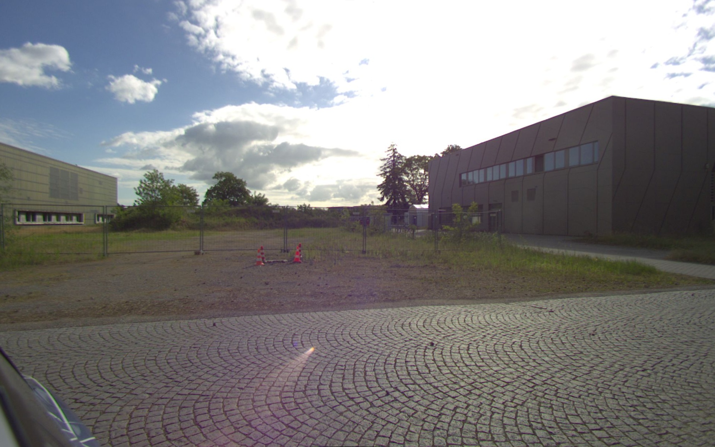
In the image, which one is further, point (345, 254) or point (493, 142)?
point (493, 142)

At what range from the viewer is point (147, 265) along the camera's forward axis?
41.6 ft

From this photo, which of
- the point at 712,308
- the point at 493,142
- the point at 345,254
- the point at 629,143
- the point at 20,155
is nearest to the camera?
the point at 712,308

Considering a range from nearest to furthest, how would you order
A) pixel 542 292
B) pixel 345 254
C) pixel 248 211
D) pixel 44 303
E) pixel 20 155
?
pixel 44 303 < pixel 542 292 < pixel 345 254 < pixel 20 155 < pixel 248 211

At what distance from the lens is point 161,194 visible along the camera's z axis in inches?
1909

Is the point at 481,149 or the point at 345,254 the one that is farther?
the point at 481,149

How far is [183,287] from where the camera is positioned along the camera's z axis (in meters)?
8.52

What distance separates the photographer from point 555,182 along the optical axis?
31.4 meters

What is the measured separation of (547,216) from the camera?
32425mm

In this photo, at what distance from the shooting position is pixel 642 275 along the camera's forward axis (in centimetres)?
1069

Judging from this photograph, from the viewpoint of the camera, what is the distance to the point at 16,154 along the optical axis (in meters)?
46.2

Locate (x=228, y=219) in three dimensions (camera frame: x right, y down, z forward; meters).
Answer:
(-21.51, -0.45, 64.50)

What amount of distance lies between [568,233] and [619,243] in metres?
8.97

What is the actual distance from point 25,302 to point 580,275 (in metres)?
12.8

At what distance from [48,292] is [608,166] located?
31.6 m

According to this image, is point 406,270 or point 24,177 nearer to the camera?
point 406,270

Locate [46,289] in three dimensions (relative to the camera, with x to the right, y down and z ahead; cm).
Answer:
(-679, 145, 826)

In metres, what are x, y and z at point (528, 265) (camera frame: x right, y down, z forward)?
(5.41, 1.27, 11.39)

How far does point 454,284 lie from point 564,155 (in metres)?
27.2

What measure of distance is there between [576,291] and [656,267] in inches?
210

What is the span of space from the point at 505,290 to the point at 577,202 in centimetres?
2560

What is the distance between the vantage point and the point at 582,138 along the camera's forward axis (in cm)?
2881

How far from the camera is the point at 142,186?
49055 millimetres
